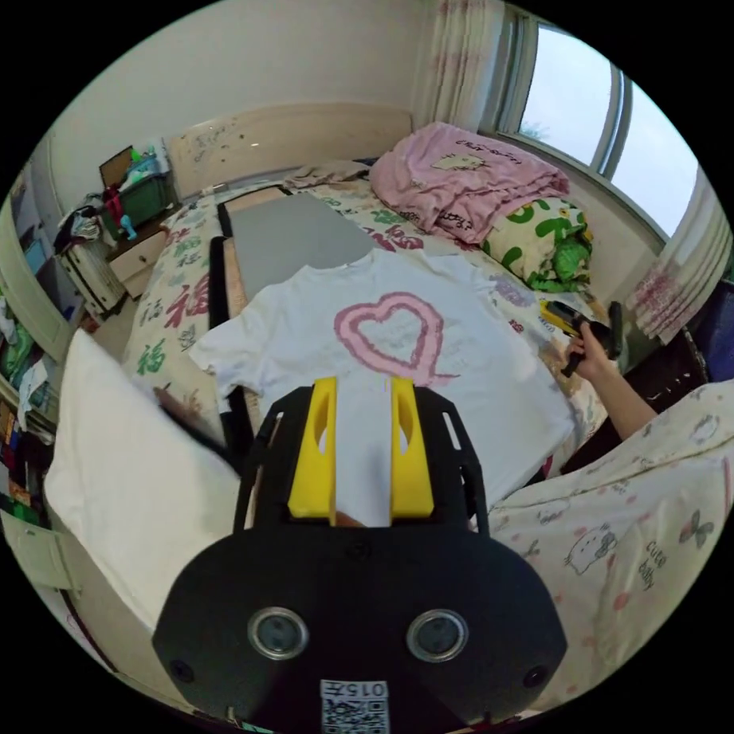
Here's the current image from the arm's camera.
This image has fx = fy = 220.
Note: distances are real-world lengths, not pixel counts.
Between the spot at pixel 341,472 and the spot at pixel 451,186, how far is it? Use a full sentence. From the spot at pixel 451,186 to the spot at pixel 341,472 it is 57.0 in.
Calculate the distance from the spot at pixel 221,328 to the spot at pixel 462,317. Use a full sentence. The real-world distance between the spot at pixel 221,328 and the spot at pixel 462,317 is approximately 31.4 in.
The spot at pixel 221,328 or the spot at pixel 341,472, which one's closer? Use a full sentence. Of the two, the spot at pixel 341,472 and the spot at pixel 221,328, the one nearest the camera is the spot at pixel 341,472.
